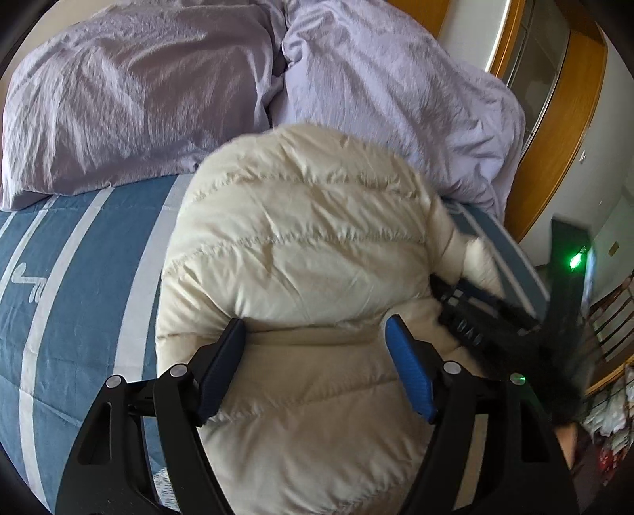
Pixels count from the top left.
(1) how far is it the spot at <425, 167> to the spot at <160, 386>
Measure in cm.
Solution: That's roughly 42.0 centimeters.
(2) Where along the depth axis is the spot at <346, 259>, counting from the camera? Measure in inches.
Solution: Somewhere near 5.2 inches.
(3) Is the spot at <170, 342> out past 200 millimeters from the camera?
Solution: No.
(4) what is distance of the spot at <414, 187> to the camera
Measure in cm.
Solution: That's 19.1 centimeters.
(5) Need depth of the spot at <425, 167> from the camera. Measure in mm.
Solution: Depth: 354 millimeters.
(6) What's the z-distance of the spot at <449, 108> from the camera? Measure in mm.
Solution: Close to 318 millimeters.
